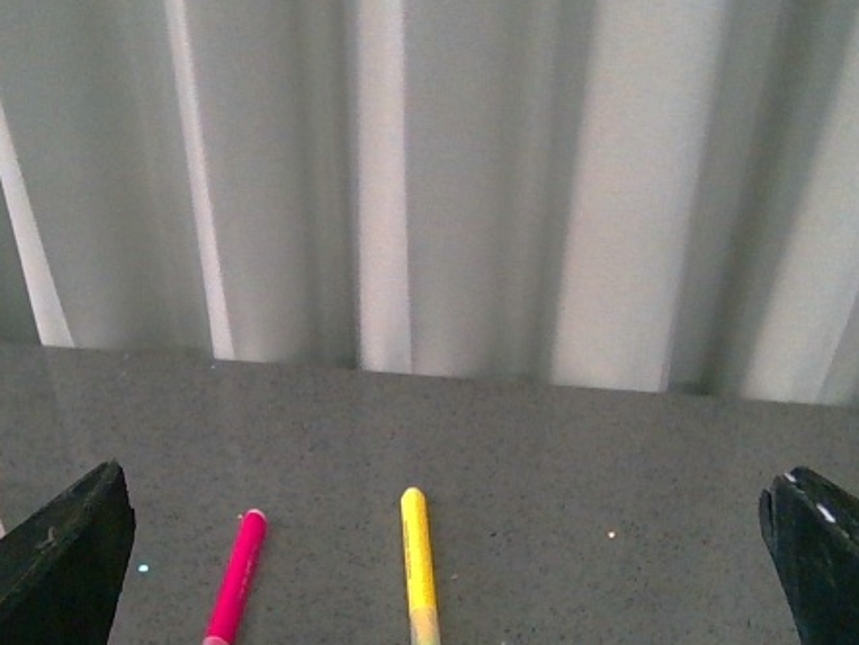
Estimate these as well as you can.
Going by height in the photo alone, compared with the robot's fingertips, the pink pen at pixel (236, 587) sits lower.
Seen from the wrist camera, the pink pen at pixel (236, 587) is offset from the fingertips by 9 cm left.
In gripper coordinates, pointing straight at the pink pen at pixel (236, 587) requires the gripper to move down.
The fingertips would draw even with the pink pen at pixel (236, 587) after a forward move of 23 cm.
